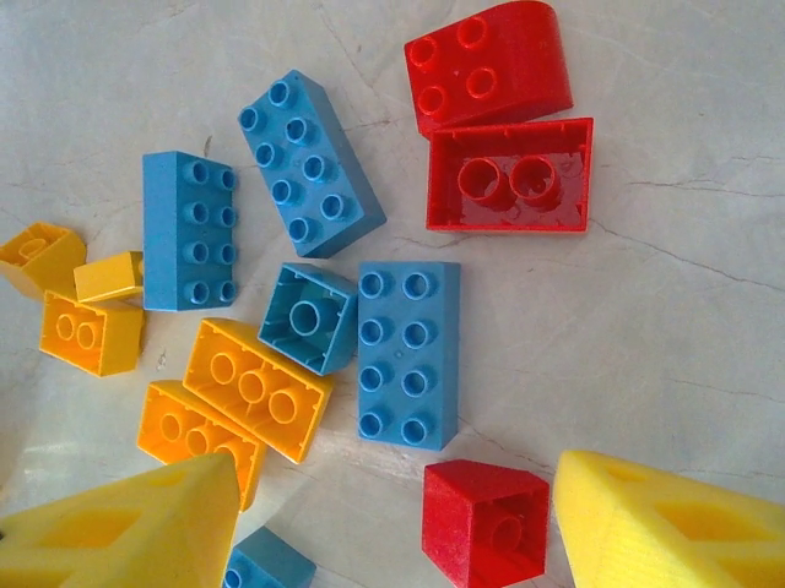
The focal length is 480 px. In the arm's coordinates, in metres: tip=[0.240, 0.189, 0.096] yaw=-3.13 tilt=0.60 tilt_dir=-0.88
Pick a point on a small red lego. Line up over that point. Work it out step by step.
Small red lego: at (485, 521)
Where the gripper would land: (489, 393)
Error right in the picture ~ 0.004 m
Error up in the picture ~ -0.036 m
Picture right, in the arm's axes = (cos(yaw), sin(yaw)) = (cos(-3.13), sin(-3.13)) = (-1.000, -0.012)
Picture up, in the arm's axes = (-sin(yaw), cos(yaw)) = (0.012, -1.000)
Move = error right * picture right + error up * picture up = 0.004 * (-1.000, -0.012) + (-0.036) * (0.012, -1.000) = (-0.004, 0.036) m
New position = tip + move = (0.240, 0.189) + (-0.004, 0.036) = (0.236, 0.225) m
Length of the move = sqrt((-0.004)**2 + 0.036**2) = 0.036 m
Lined up already (within 0.02 m)? 0.036 >= 0.02, so no
